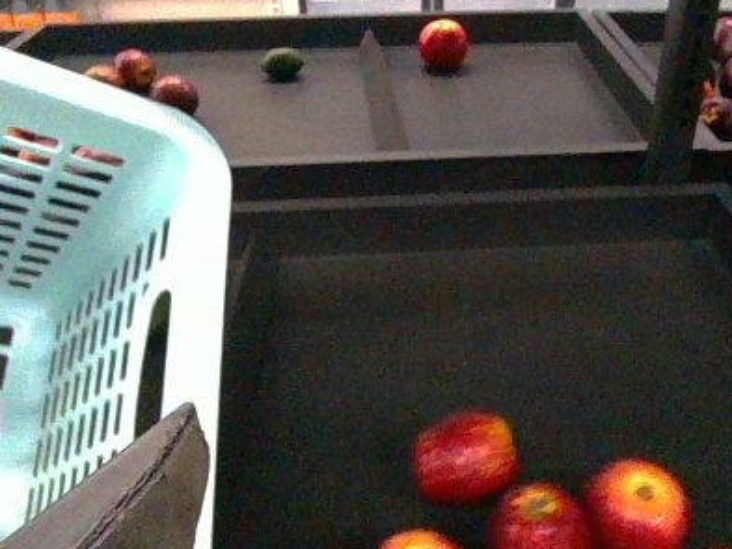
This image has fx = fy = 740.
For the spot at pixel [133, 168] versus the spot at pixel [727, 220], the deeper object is the spot at pixel [727, 220].
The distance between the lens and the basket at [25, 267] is 0.449m.
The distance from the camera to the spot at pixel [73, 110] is 0.362m.
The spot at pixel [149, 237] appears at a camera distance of 0.394m.
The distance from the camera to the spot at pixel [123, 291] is 0.407m.
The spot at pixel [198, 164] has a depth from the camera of 0.373m.
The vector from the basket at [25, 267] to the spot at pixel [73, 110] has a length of 0.129m.
